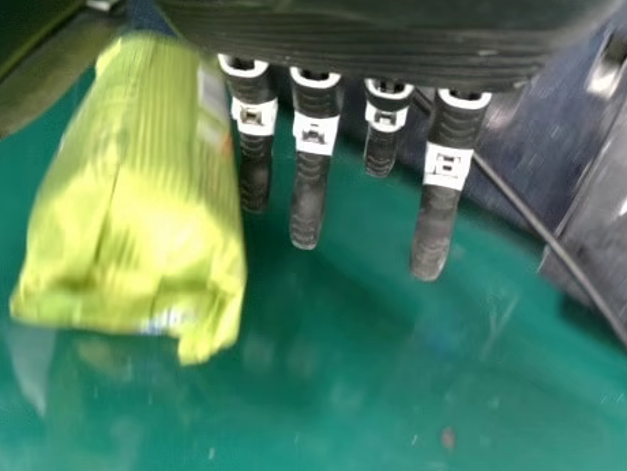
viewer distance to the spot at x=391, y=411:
5.5 in
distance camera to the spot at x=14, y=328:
5.4 in
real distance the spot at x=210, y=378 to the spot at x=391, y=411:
2.0 in
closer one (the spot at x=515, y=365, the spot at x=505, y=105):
the spot at x=515, y=365
